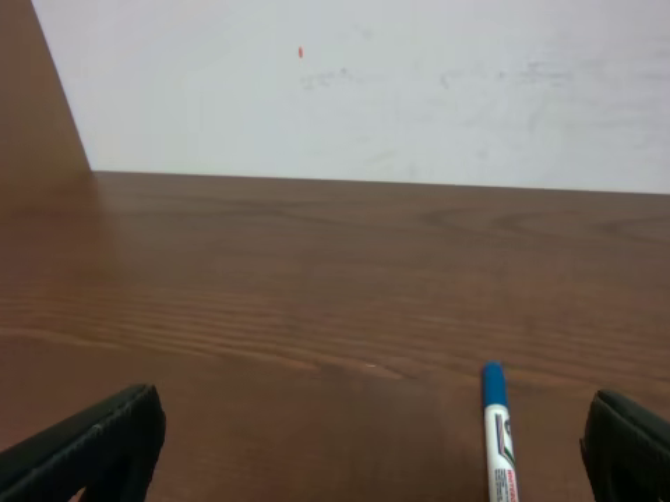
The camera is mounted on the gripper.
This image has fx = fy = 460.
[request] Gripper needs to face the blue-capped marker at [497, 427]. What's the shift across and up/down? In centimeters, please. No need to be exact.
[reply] right 8 centimeters; down 14 centimeters
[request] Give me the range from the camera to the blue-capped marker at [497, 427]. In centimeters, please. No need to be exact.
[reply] about 27 centimeters
